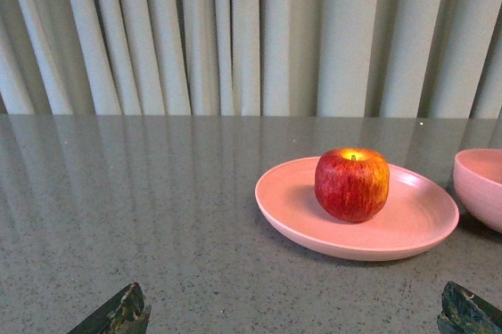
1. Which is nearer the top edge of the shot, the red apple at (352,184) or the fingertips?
The red apple at (352,184)
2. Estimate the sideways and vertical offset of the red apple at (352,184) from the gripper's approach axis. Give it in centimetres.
Right by 7.8 centimetres / down by 6.6 centimetres
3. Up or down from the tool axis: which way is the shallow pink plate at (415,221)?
Down
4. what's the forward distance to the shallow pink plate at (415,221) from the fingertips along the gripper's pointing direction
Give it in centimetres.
About 21.8 centimetres
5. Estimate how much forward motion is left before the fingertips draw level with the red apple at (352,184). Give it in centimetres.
About 20.7 centimetres
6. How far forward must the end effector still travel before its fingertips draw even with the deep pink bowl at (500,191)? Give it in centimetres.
About 18.8 centimetres
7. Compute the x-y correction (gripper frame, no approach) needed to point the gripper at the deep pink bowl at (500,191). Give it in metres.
Right by 0.198 metres / down by 0.063 metres
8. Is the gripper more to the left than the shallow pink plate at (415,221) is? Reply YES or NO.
YES
